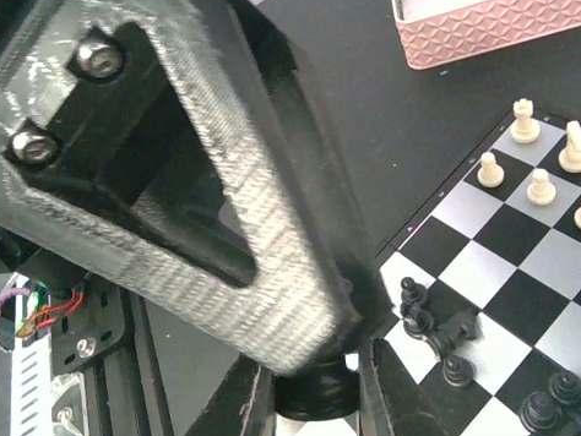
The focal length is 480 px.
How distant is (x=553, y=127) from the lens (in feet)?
0.992

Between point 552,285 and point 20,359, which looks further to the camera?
point 20,359

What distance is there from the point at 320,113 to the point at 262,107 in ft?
0.122

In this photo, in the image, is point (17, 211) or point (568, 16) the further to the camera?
point (568, 16)

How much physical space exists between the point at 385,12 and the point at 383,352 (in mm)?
453

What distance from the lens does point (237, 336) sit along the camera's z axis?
0.080 m

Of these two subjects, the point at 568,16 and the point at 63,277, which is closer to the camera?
the point at 568,16

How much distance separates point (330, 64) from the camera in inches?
18.02

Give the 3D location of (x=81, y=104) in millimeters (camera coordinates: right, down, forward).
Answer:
(-38, -21, 87)

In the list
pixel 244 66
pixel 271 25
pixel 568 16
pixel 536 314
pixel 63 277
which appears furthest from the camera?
pixel 63 277

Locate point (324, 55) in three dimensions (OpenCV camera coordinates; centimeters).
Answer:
(3.4, -16.1, 47.0)

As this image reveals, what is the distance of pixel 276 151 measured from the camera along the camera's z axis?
79mm

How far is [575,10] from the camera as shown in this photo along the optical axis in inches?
13.58

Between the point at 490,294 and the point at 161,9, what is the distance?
243 mm

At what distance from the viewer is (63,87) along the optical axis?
85 millimetres

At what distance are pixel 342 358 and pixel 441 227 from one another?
230 mm

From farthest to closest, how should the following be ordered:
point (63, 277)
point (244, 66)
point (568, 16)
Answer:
point (63, 277), point (568, 16), point (244, 66)

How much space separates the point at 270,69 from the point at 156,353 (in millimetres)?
295

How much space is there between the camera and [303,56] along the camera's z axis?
0.406ft

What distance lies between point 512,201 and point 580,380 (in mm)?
108

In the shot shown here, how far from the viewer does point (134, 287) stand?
0.085 m

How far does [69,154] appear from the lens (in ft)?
0.305

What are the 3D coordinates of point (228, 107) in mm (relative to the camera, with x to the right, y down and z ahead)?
(-10, -18, 77)
